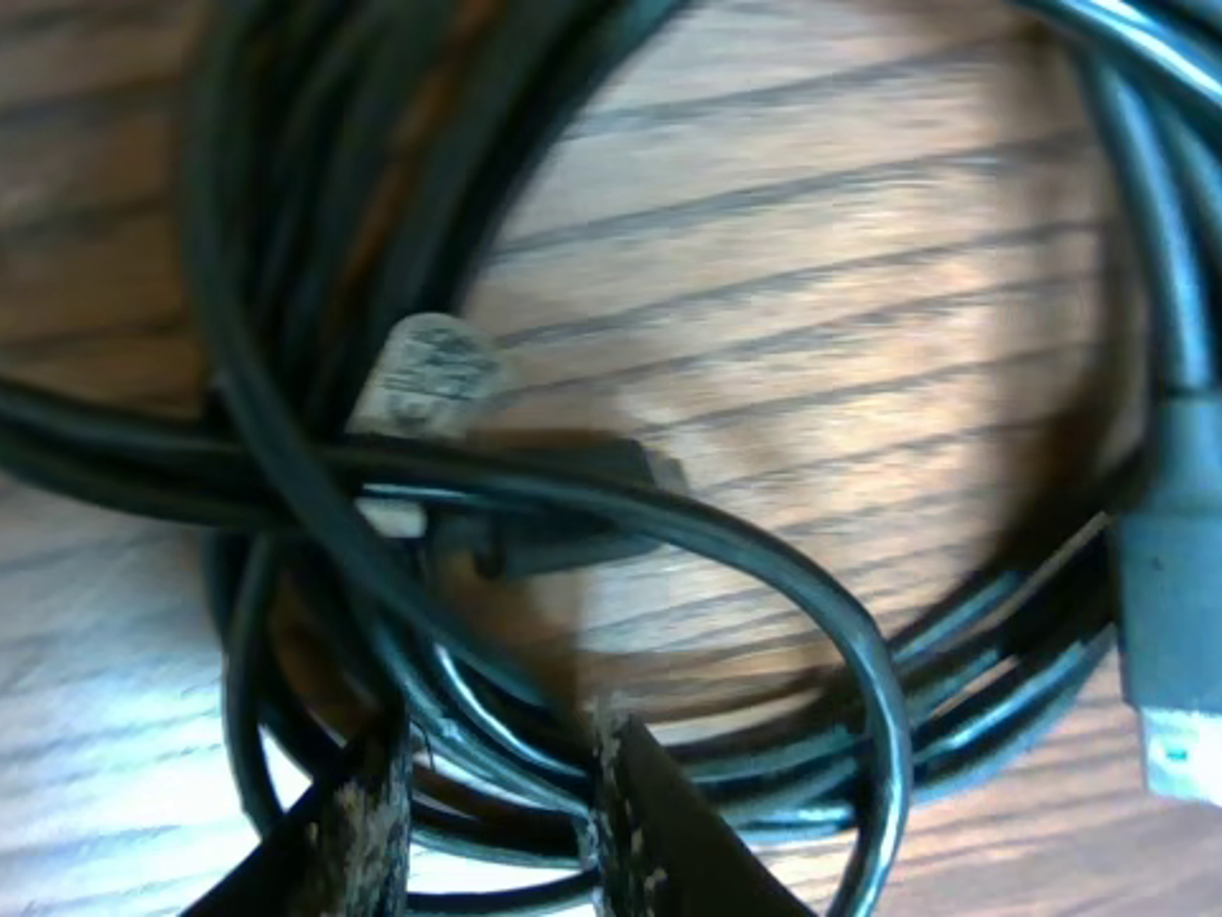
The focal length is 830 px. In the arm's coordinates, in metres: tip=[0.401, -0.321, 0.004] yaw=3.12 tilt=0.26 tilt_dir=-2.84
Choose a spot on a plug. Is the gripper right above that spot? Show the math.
Plug: at (1200, 531)
Where the gripper would land: (499, 749)
Gap right in the image ≈ 0.075 m
Gap up in the image ≈ 0.028 m
Image right, in the arm's axes = (cos(yaw), sin(yaw)) = (cos(3.12), sin(3.12)) = (-1.000, 0.022)
Image up, in the arm's axes = (-sin(yaw), cos(yaw)) = (-0.022, -1.000)
Move = gap right · image right + gap up · image up = 0.075 · (-1.000, 0.022) + 0.028 · (-0.022, -1.000) = (-0.076, -0.026) m
New position = tip + move = (0.401, -0.321) + (-0.076, -0.026) = (0.325, -0.347) m
Distance to move = √((-0.076)² + (-0.026)²) = 0.080 m
Lined up (within 0.02 m)? 0.080 ≥ 0.02, so no
